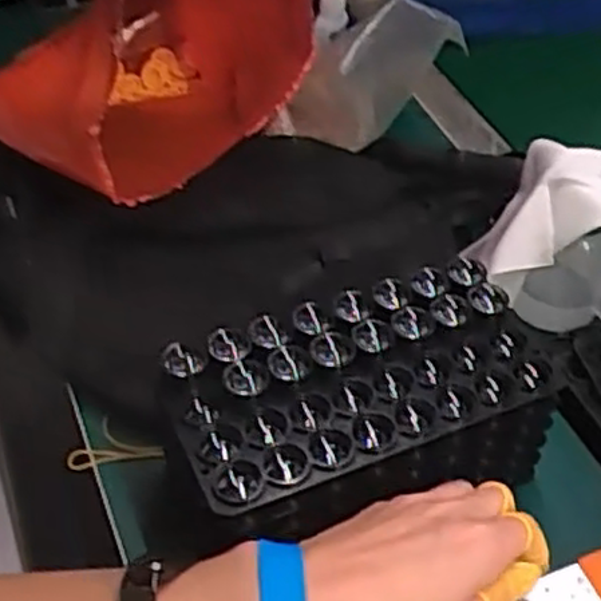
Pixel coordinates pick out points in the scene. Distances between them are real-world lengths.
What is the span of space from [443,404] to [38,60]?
1.474 feet

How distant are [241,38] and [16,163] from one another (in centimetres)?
18.7

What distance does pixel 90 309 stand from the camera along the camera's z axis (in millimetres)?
640

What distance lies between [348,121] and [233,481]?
0.378 metres

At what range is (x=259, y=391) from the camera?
45.3 centimetres

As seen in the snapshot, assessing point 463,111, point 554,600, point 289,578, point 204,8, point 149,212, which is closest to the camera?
point 289,578

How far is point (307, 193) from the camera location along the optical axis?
663 millimetres

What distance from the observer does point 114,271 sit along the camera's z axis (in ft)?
2.091

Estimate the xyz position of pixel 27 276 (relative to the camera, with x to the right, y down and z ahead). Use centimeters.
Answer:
(-18.7, -1.6, 65.0)

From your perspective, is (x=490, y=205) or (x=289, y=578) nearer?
(x=289, y=578)

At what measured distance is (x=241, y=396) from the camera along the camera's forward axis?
17.87 inches

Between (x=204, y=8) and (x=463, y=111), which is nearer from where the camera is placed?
(x=204, y=8)

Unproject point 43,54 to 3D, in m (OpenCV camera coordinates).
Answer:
(-0.195, -0.188, 0.729)

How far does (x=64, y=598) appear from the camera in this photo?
1.315 ft

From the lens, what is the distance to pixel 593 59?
930mm

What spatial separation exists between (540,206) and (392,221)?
13.3 cm

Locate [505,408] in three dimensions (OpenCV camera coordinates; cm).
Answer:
(10.4, 5.5, 46.2)

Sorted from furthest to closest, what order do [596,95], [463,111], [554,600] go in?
1. [596,95]
2. [463,111]
3. [554,600]

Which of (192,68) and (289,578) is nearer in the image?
(289,578)

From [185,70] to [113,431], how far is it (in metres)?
0.343

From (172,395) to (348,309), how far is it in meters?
0.101

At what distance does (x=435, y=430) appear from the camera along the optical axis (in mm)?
450

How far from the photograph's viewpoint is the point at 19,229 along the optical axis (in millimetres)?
668
